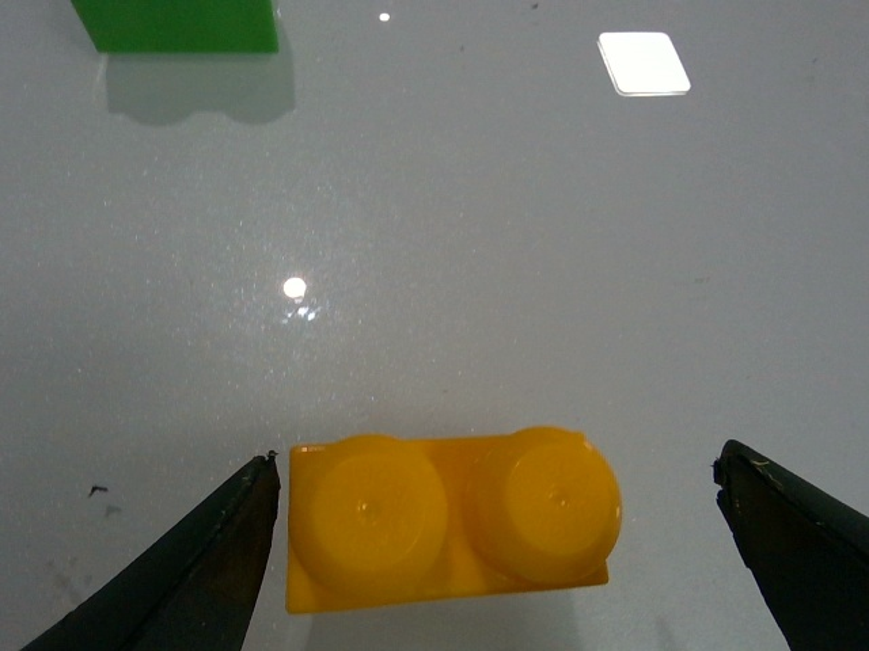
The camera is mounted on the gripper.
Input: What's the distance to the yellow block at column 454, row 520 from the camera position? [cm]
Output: Depth: 9.5 cm.
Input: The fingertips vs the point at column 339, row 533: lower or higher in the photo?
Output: The fingertips are higher in the photo.
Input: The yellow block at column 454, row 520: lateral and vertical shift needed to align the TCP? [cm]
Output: Shift it 0.5 cm to the left and 0.6 cm down.
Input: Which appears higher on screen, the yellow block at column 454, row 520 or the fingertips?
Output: In the frame, the fingertips appear higher than the yellow block at column 454, row 520.
